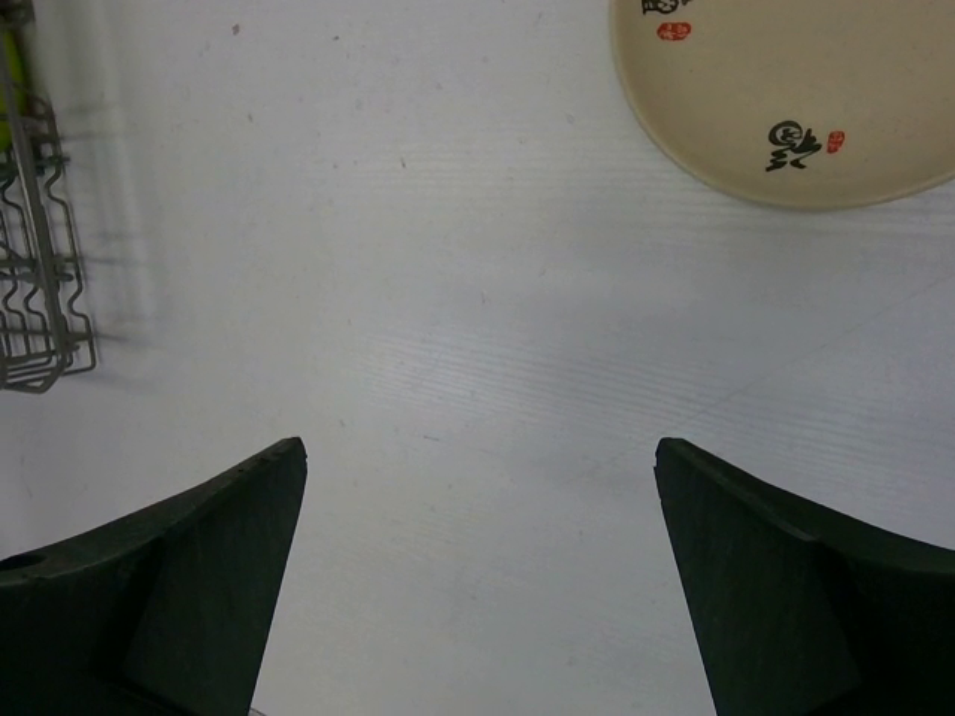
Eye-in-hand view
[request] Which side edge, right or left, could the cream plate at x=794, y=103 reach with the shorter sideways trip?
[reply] right
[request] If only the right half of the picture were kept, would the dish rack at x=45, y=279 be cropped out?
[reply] yes
